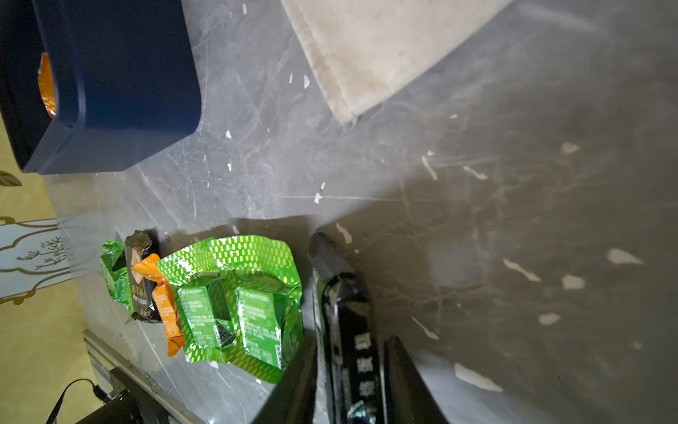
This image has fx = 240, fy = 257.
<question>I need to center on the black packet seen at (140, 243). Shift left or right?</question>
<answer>Easy: left.</answer>
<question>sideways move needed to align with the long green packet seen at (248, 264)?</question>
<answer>Best guess: 2.3 inches to the left.</answer>
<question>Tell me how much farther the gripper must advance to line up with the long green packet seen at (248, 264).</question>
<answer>That'd be 1.9 inches.</answer>
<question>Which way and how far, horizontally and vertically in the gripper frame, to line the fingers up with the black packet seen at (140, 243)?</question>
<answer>It's 7.8 inches to the left and 1.4 inches down in the gripper's frame.</answer>
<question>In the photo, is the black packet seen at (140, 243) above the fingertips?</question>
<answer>Yes.</answer>
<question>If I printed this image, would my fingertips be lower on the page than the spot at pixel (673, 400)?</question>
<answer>No.</answer>
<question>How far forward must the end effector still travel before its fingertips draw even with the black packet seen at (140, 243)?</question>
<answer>The black packet seen at (140, 243): 5.0 inches.</answer>
